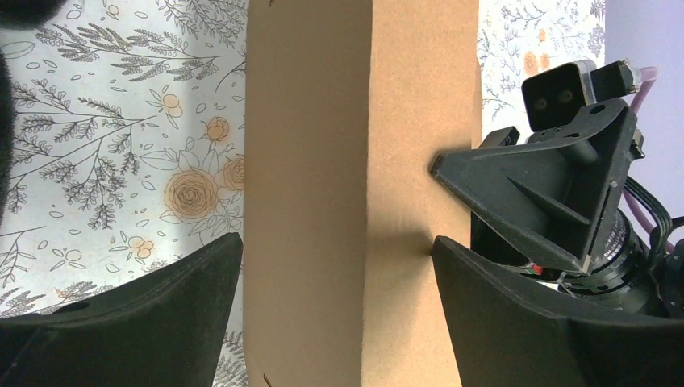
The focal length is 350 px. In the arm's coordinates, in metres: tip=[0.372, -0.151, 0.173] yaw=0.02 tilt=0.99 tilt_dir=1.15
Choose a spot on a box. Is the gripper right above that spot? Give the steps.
Box: at (364, 98)
Going straight down, the gripper lands at: (338, 240)
Error right in the picture ≈ 0.001 m
Error up in the picture ≈ 0.057 m
Picture right, in the arm's axes = (cos(yaw), sin(yaw)) = (cos(0.02), sin(0.02)) = (1.000, 0.020)
Picture up, in the arm's axes = (-sin(yaw), cos(yaw)) = (-0.020, 1.000)
Move = error right · picture right + error up · picture up = 0.001 · (1.000, 0.020) + 0.057 · (-0.020, 1.000) = (0.000, 0.057) m
Target = tip + move = (0.372, -0.151) + (0.000, 0.057) = (0.372, -0.094) m
Distance to move = √(0.000² + 0.057²) = 0.057 m
Lined up (within 0.02 m)? 0.057 ≥ 0.02, so no
